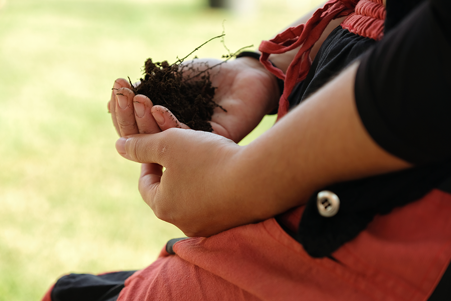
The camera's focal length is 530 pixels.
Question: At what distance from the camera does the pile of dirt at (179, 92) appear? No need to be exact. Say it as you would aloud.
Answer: Fifty-three centimetres

